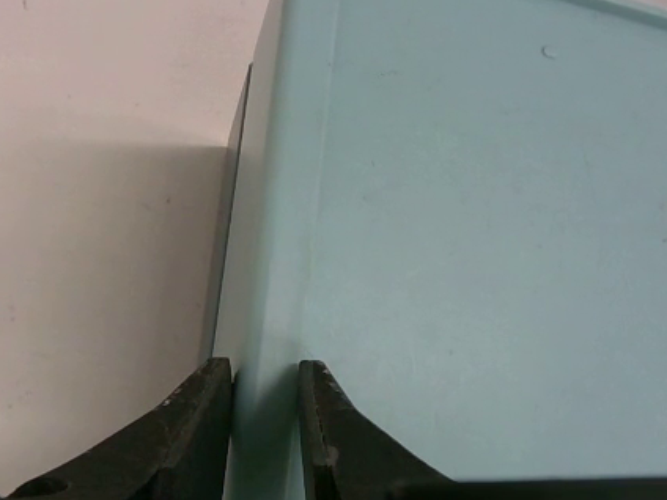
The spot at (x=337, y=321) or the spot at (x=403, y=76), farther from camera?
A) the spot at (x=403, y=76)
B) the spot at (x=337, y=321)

A

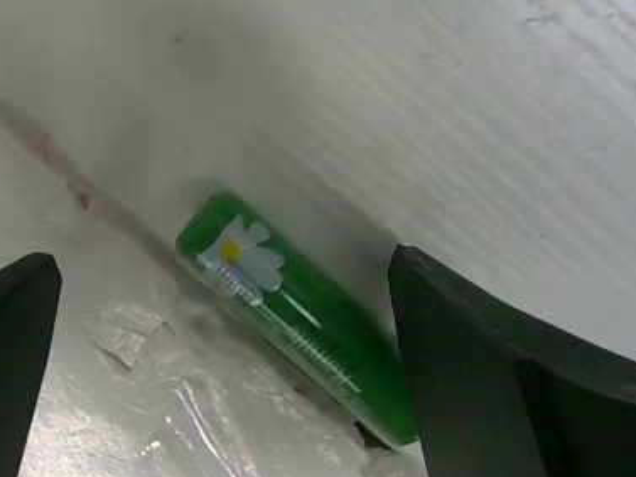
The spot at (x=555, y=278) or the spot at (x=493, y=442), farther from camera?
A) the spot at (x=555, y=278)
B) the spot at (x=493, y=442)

A

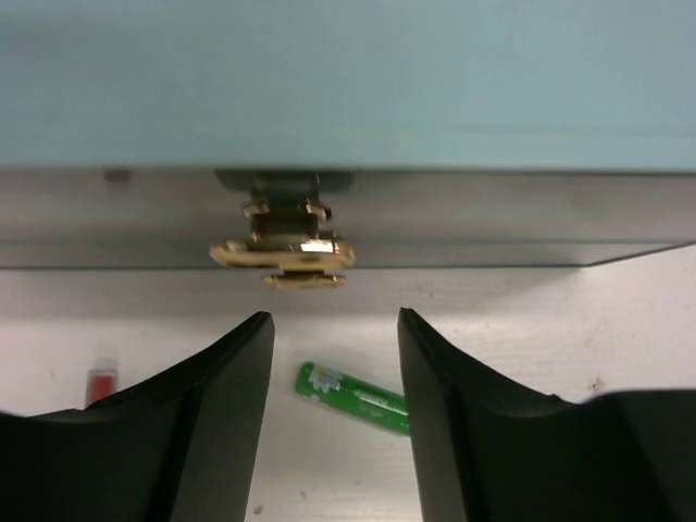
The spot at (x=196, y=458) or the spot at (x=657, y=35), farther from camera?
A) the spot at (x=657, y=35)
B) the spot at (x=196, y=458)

A

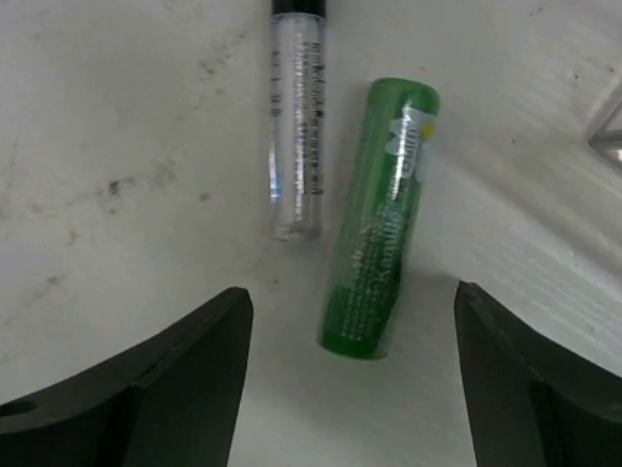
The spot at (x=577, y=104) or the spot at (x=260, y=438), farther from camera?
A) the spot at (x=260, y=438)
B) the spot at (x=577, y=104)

A

